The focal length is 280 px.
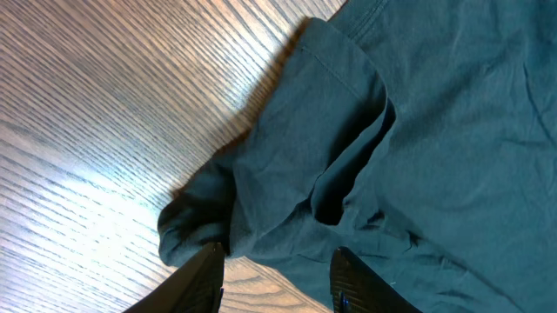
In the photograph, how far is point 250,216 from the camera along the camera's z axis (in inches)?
7.66

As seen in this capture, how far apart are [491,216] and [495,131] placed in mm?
97

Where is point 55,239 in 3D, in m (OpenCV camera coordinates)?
(-0.160, 0.059, 0.199)

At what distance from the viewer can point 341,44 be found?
195mm

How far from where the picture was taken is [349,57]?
0.200 metres

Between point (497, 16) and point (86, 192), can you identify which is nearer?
point (86, 192)

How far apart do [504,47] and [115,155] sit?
0.317 m

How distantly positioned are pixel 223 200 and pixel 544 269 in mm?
411

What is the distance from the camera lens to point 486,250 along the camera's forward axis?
12.32 inches

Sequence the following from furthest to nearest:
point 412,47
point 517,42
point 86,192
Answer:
point 517,42 → point 412,47 → point 86,192

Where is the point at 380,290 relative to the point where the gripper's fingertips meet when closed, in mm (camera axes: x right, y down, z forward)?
(23, -4, -33)

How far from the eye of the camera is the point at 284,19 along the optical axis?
0.187 metres

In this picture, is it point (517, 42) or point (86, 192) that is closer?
point (86, 192)

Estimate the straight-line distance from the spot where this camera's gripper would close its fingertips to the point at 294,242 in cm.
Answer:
13.7

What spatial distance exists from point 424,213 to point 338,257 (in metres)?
0.223

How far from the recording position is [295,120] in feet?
0.666

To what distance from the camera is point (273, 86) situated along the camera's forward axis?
201mm

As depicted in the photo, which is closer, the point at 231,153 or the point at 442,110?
the point at 231,153

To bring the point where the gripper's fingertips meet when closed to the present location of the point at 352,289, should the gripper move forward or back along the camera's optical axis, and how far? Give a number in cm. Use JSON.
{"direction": "back", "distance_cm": 2.4}

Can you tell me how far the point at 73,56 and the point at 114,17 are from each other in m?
0.034

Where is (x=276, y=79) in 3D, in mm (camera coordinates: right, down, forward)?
(-2, -55, 200)

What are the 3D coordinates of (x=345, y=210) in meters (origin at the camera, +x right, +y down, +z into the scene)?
(0.052, 0.042, 0.223)

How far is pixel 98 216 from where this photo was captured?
0.201 meters

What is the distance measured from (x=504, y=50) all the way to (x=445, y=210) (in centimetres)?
15.1

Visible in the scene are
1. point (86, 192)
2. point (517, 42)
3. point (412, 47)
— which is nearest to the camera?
point (86, 192)

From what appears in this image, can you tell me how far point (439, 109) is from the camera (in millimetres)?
240

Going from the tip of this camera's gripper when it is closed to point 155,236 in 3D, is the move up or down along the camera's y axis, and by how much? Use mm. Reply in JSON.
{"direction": "down", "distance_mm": 28}
